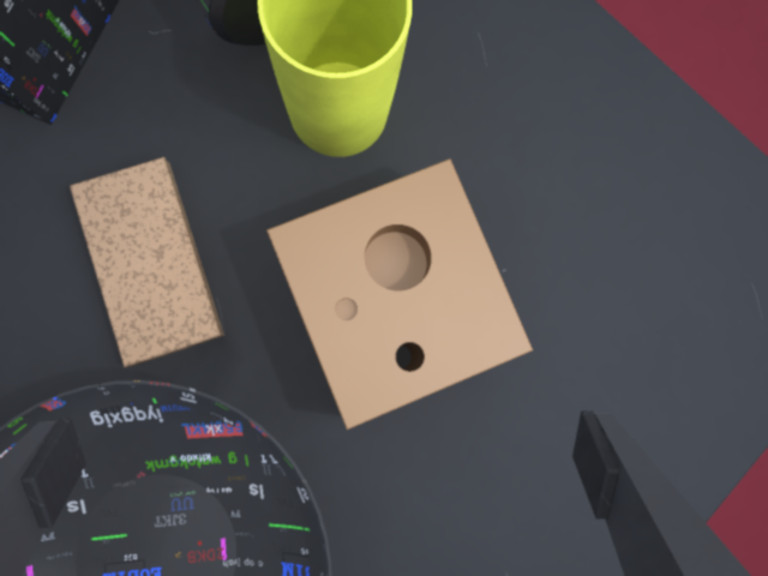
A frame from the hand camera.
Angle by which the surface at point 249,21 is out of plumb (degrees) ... 0°
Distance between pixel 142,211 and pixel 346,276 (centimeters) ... 11.8 cm
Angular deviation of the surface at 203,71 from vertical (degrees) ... 90°
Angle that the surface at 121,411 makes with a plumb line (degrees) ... 46°
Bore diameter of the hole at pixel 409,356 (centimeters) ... 1.3 cm
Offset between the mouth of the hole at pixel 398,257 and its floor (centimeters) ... 1.8 cm
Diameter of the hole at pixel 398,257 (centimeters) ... 2.9 cm
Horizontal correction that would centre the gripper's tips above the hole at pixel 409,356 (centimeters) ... 3.5 cm
